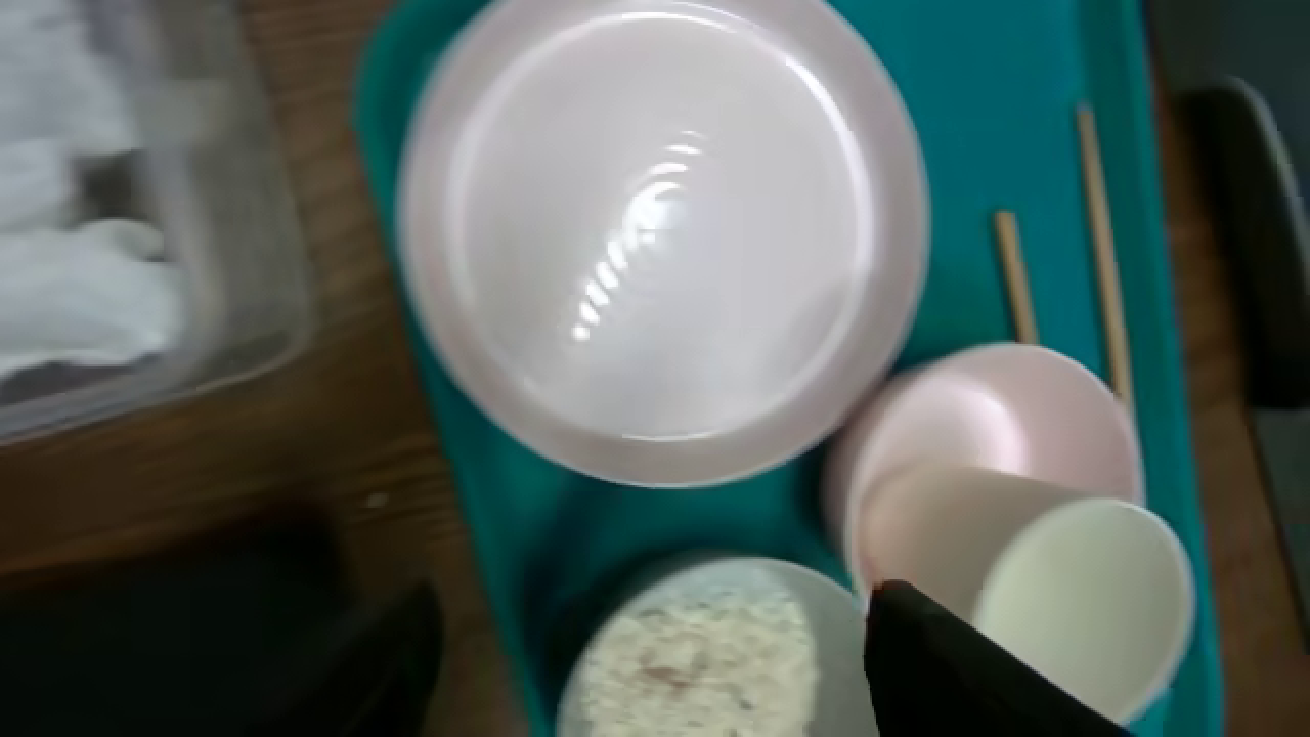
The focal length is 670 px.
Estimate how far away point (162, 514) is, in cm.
23.1
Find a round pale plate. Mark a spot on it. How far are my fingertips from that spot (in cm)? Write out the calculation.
Where the fingertips would meet: at (650, 605), depth ≈ 9.5 cm
Round pale plate: at (666, 195), depth ≈ 24.7 cm
Forward = object depth - fingertip depth = 24.7 - 9.5 = 15.2 cm
Right of the fingertips ≈ 0.4 cm
Down from the fingertips ≈ -9.9 cm
Distance = sqrt(forward^2 + right^2 + down^2) = sqrt(15.2^2 + 0.4^2 + (-9.9)^2) = 18.1 cm
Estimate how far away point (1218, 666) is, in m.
0.328
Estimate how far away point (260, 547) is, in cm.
23.8
